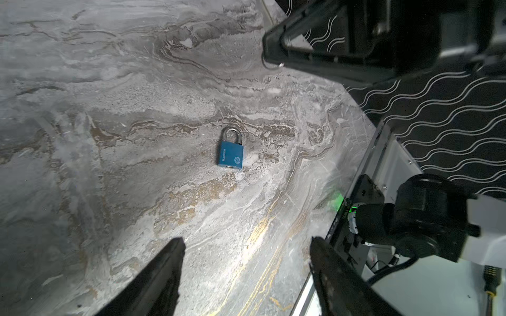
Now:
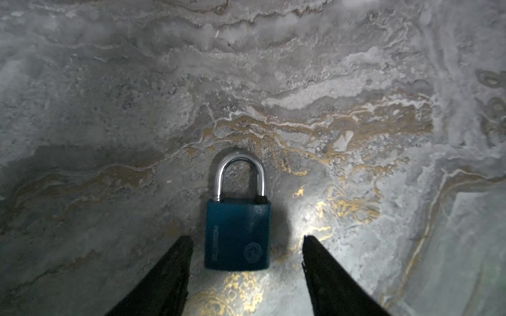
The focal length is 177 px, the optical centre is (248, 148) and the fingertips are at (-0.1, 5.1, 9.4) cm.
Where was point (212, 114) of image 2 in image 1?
[222, 114]
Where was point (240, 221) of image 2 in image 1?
[234, 148]
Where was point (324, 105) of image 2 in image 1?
[261, 120]
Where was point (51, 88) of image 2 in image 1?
[157, 88]
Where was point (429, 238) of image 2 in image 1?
[294, 172]
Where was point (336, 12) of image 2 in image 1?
[266, 92]
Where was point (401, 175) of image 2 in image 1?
[285, 149]
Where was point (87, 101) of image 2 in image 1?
[172, 97]
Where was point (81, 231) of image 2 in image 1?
[162, 147]
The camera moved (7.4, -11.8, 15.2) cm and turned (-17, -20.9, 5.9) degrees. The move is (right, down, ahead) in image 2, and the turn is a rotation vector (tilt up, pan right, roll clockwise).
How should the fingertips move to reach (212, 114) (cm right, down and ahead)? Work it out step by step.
Match in image 1: (222, 114)
Lens distortion: small
Without the rotation = (222, 114) rotated by (17, 20.9, -5.9) degrees = (282, 53)
Shift in x = 282 - 212 = 70 px
Pixels from centre = 282 - 248 = 34 px
Depth = (focal length · move right - pixels from centre · move ahead) / shift = (177 · 7.4 - 34 · 15.2) / 70 = (1309.8 - 516.8) / 70 = 793 / 70 = 11.3 cm
Right of the camera ≈ -2.3 cm
Down from the camera ≈ -2.0 cm
Offset = (right, down, depth) - fingertips = (-2.3, -2.0, 11.3) - (-0.1, 5.1, 9.4) = (-2.2, -7.1, 1.9) cm
Between the fingers? no
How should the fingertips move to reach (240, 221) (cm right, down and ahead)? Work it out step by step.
Match in image 1: (234, 148)
Lens distortion: small
Without the rotation = (234, 148) rotated by (17, 20.9, -5.9) degrees = (298, 90)
Shift in y = 90 - 221 = -131 px
Pixels from centre = 90 - 148 = -58 px
Depth = (focal length · move down - pixels from centre · move ahead) / shift = (177 · (-11.8) - (-58) · 15.2) / (-131) = (-2088.6 - (-881.6)) / (-131) = -1207 / (-131) = 9.2 cm
Right of the camera ≈ -0.4 cm
Down from the camera ≈ 3.6 cm
Offset = (right, down, depth) - fingertips = (-0.4, 3.6, 9.2) - (-0.1, 5.1, 9.4) = (-0.3, -1.5, -0.2) cm
Between the fingers? maybe
